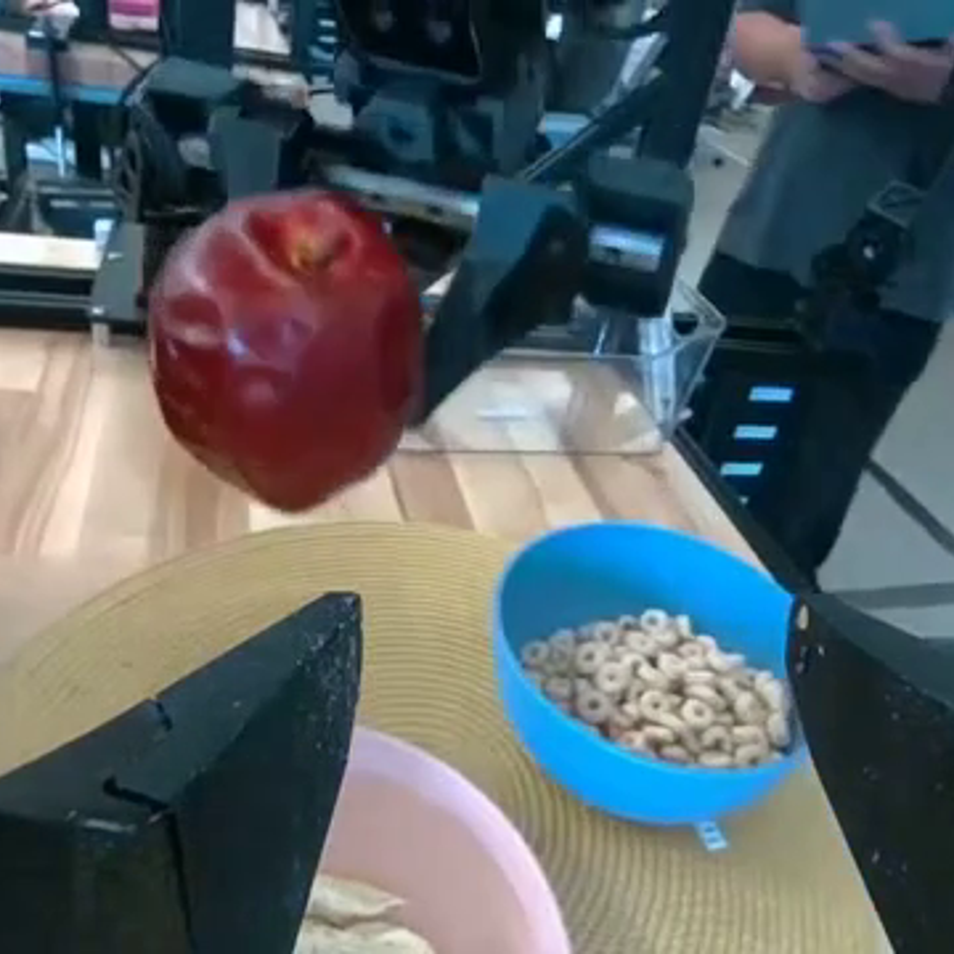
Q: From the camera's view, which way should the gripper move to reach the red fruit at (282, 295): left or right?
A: left
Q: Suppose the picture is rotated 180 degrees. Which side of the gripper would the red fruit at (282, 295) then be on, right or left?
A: right
